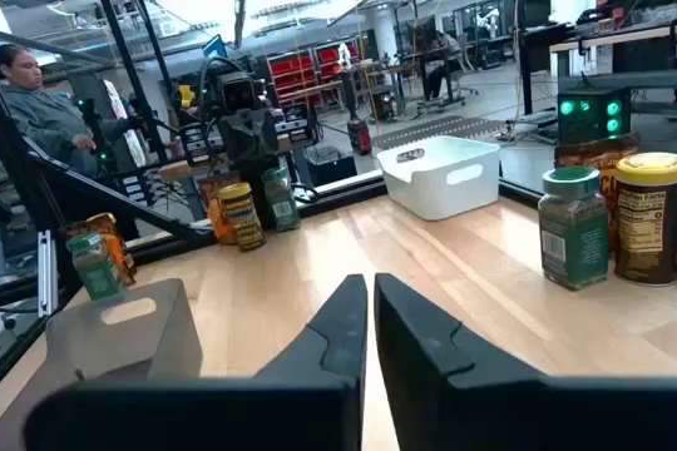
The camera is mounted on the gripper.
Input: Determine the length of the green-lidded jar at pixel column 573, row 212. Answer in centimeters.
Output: 11.4 centimeters.
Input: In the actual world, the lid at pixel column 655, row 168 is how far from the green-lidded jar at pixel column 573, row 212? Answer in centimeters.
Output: 6.7 centimeters.
